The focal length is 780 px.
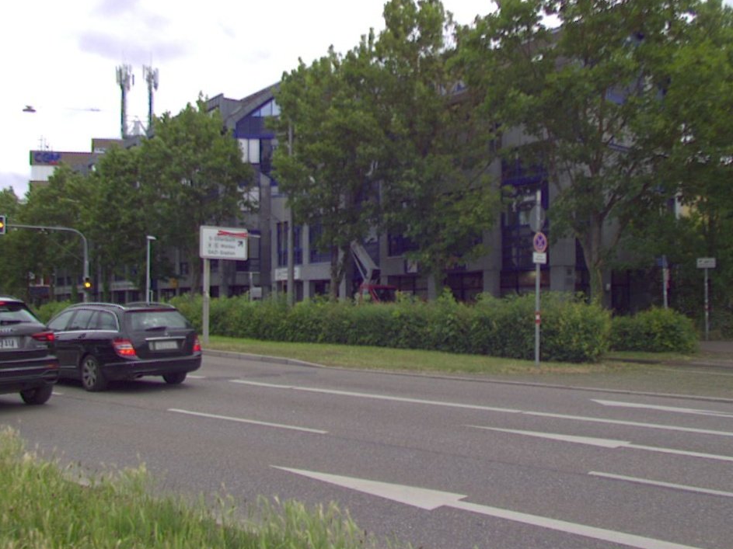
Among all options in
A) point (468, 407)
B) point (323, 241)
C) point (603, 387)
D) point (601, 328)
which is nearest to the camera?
point (468, 407)

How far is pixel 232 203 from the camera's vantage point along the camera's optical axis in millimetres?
47217

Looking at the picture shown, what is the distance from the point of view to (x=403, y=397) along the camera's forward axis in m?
12.0

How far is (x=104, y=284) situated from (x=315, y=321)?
134ft

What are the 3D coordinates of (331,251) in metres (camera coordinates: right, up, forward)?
(-1.71, 1.10, 37.55)

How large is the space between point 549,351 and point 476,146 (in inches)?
603

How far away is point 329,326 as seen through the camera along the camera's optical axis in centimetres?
2598

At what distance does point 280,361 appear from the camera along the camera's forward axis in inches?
715

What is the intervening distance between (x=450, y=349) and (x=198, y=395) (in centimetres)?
1026

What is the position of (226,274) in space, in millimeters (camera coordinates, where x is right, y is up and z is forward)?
(-10042, 4, 55592)

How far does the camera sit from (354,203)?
37.3m

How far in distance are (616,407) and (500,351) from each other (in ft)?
29.7

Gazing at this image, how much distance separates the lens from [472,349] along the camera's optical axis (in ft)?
68.2

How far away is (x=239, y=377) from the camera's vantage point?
605 inches

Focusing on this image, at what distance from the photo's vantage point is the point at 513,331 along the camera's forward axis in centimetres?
1957

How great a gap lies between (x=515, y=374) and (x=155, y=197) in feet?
126

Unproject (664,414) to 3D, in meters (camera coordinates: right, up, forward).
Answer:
(3.99, -1.82, 10.37)

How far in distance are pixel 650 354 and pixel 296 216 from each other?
74.6 ft

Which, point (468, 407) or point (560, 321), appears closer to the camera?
point (468, 407)

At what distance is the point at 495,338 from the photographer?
66.0 feet

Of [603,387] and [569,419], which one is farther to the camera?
[603,387]

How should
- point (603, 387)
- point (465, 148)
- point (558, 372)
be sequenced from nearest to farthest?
point (603, 387) → point (558, 372) → point (465, 148)

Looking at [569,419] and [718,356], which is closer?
[569,419]
